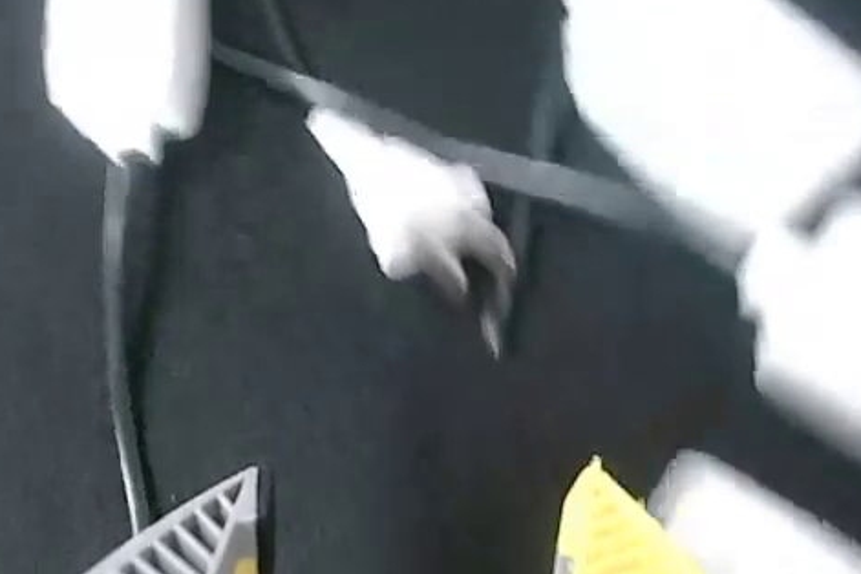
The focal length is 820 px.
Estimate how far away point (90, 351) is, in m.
0.15
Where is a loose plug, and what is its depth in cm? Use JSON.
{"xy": [406, 214], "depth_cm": 12.9}
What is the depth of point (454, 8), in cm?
14.9
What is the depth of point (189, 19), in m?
0.16
